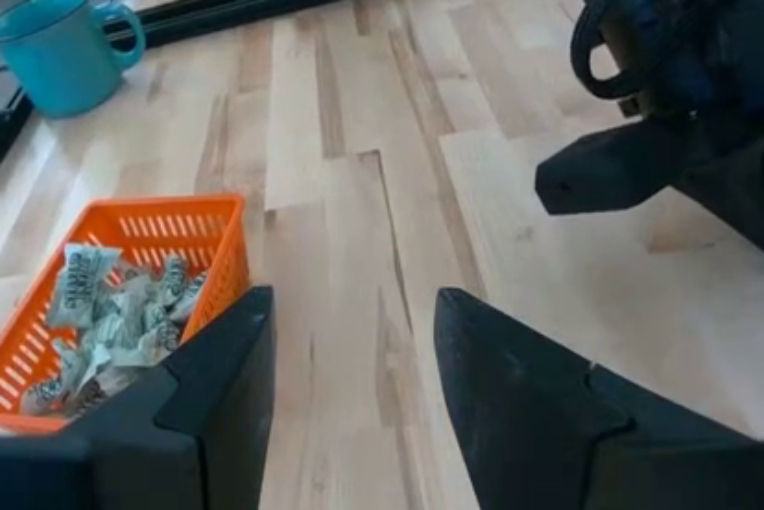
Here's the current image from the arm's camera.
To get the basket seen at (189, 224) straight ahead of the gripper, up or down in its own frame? down
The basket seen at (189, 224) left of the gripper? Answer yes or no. Yes
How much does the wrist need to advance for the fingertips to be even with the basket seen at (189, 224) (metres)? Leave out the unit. 0.248
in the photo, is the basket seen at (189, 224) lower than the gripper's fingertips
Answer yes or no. No
